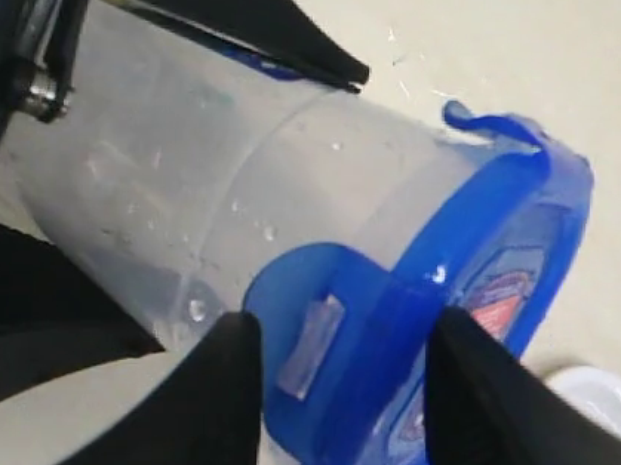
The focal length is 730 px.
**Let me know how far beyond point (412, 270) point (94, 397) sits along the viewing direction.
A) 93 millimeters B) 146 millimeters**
B) 146 millimeters

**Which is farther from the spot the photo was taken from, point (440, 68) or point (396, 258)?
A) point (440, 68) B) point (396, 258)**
A) point (440, 68)

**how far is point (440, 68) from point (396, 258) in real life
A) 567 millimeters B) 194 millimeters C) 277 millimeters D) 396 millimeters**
B) 194 millimeters

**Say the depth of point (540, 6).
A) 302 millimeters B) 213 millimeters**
A) 302 millimeters

